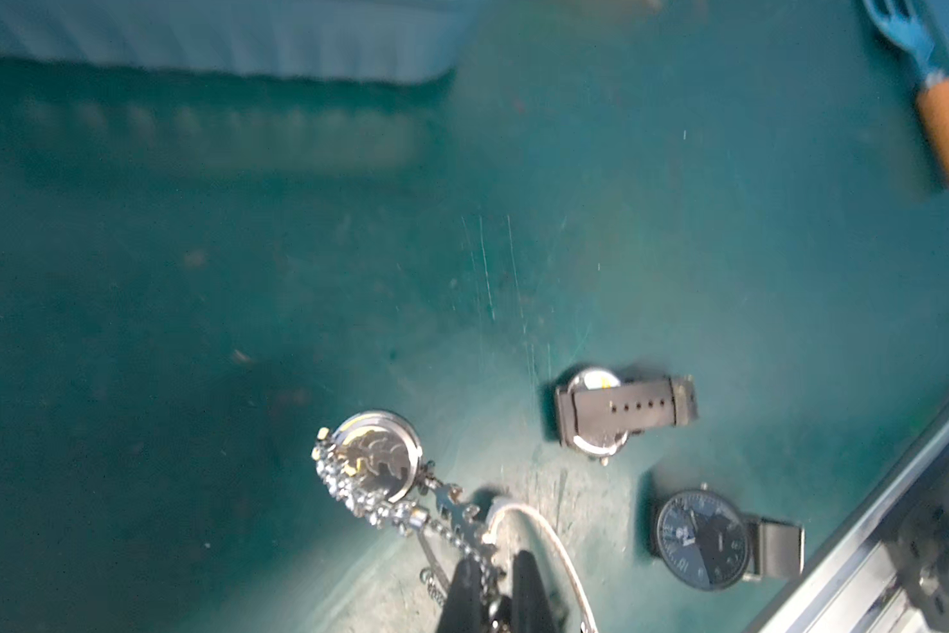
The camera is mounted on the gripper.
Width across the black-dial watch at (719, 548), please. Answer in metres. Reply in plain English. Around 0.036 m, I'd say.
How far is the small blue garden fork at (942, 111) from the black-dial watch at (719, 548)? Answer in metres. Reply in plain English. It comes to 0.389 m.
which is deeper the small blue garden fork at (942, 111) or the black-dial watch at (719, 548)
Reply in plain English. The more distant is the small blue garden fork.
